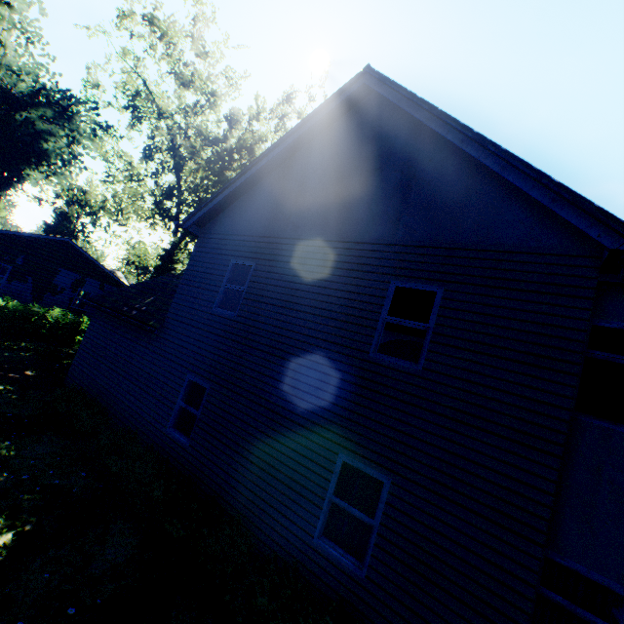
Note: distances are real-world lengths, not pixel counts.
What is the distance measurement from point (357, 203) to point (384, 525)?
6511 mm

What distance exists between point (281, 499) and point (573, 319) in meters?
6.00

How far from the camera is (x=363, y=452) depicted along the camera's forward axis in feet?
18.6

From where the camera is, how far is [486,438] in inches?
188

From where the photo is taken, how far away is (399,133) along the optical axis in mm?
7387

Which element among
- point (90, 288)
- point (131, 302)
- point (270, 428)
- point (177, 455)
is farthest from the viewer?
point (90, 288)

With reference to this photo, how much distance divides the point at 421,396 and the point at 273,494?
3.62 m

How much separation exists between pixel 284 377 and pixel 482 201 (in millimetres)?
5366

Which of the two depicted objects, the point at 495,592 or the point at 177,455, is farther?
the point at 177,455

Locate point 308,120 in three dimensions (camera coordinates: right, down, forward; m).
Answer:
(-0.09, -5.16, 8.41)

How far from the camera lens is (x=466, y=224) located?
5.91m

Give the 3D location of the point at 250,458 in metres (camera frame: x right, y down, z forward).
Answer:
(-1.36, 3.23, 6.88)

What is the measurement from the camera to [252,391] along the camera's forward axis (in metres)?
7.40

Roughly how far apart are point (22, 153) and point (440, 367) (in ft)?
97.3

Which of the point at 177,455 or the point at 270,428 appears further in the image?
the point at 177,455

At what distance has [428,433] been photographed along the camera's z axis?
521 cm

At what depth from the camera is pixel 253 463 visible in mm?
6785

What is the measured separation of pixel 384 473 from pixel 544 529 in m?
2.22

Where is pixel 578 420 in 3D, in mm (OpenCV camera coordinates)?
(4016, 1637, 4699)

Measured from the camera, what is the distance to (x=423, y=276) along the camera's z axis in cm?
605

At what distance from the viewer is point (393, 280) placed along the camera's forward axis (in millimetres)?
6352

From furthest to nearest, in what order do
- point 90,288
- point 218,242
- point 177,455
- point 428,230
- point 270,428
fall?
1. point 90,288
2. point 218,242
3. point 177,455
4. point 270,428
5. point 428,230

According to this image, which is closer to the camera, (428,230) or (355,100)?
(428,230)
